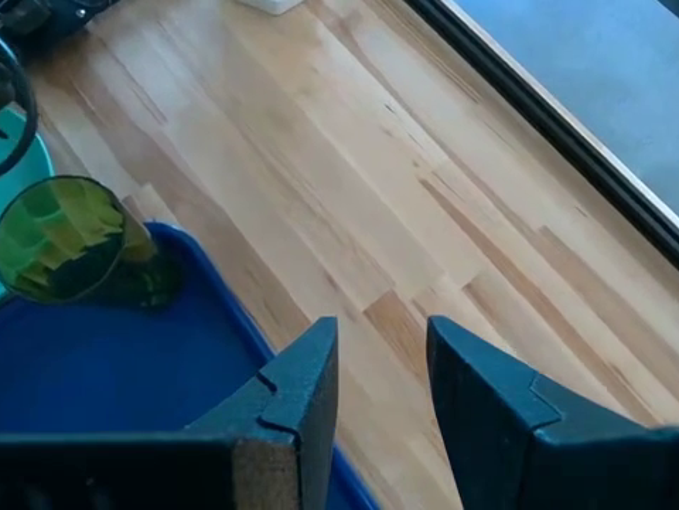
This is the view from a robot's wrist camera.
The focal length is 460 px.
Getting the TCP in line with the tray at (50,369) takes 29.2 centimetres left and 19.9 centimetres down.
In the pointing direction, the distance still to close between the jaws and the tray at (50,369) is 27.7 centimetres.
